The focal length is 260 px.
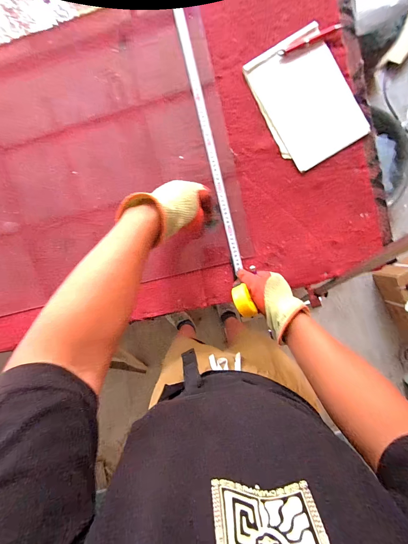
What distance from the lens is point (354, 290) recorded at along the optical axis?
1445 millimetres

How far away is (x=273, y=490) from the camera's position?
226 mm

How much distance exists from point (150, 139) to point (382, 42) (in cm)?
104.4

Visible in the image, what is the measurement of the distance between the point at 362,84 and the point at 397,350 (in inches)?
61.89

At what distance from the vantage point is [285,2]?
0.559m

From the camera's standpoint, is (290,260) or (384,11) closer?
(290,260)

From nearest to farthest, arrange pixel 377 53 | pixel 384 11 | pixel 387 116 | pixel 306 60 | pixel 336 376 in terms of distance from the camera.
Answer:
1. pixel 336 376
2. pixel 306 60
3. pixel 384 11
4. pixel 377 53
5. pixel 387 116

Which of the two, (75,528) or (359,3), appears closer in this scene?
(75,528)

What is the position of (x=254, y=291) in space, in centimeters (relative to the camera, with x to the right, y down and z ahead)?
(10.2, 4.0, 52.1)

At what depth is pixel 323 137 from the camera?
0.571 m

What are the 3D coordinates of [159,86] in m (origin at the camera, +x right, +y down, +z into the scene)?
(-0.099, -0.414, 0.574)

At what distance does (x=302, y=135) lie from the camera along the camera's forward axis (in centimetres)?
57.4

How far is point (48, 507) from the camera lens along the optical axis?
16.8 centimetres

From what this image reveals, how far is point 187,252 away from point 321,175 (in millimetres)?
357

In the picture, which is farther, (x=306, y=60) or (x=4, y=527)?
(x=306, y=60)

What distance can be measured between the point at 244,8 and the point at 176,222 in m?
0.534

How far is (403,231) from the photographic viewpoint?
1.439 metres

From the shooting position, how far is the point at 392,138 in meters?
1.289

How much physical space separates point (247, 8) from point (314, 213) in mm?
469

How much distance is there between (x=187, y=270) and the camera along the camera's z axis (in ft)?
2.006

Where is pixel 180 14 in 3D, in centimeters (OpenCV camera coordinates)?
(-5.2, -56.6, 56.5)

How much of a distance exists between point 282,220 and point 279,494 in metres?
0.499

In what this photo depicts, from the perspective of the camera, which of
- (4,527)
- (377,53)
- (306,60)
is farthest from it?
(377,53)
